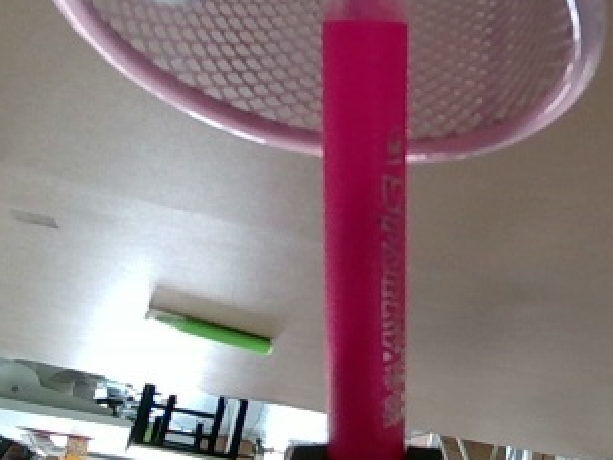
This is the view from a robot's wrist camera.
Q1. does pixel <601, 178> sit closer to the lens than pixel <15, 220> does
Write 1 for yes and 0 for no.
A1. 1

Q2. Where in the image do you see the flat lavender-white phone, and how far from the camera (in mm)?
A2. I'd need a view that shows the flat lavender-white phone, and this one doesn't.

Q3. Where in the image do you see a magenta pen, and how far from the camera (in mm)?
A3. <365, 309>, 137 mm

